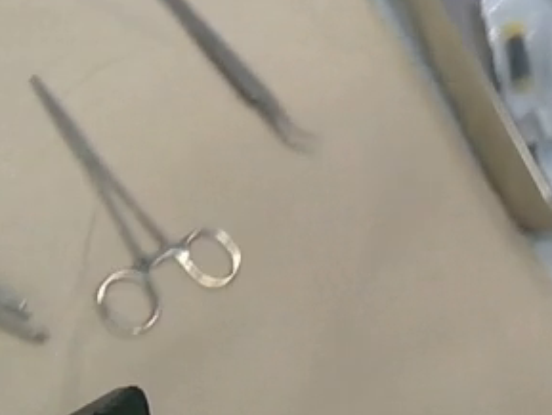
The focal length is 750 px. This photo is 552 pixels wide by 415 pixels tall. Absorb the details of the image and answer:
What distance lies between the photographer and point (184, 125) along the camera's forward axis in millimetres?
374

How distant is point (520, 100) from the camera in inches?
16.92

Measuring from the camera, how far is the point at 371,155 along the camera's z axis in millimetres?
395

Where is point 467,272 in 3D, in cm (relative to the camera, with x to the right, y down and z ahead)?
(10.0, 3.4, 38.3)

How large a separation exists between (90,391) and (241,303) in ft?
0.245

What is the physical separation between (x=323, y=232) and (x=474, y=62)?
12.0 cm

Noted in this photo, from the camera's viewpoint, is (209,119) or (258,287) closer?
(258,287)

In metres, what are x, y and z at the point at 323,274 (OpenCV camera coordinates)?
(0.024, 0.033, 0.362)

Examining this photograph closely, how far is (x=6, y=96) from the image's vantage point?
0.357 metres

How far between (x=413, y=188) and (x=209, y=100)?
0.372 feet

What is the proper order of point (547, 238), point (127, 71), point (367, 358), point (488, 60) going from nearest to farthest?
point (367, 358)
point (127, 71)
point (547, 238)
point (488, 60)

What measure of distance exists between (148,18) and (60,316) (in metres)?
0.156

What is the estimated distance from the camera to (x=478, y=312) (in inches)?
14.79

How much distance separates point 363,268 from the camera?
1.209 ft

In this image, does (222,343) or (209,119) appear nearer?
(222,343)

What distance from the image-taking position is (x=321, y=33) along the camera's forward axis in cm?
41.6

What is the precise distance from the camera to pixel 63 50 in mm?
373

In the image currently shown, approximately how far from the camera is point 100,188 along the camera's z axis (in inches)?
13.85

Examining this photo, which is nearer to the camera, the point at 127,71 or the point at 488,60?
the point at 127,71

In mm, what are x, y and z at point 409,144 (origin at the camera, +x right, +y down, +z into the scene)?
(73, -34, 404)

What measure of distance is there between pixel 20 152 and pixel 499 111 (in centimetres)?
22.9

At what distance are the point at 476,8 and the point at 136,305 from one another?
27.6 cm

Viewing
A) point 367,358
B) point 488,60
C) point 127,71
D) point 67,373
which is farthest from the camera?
point 488,60
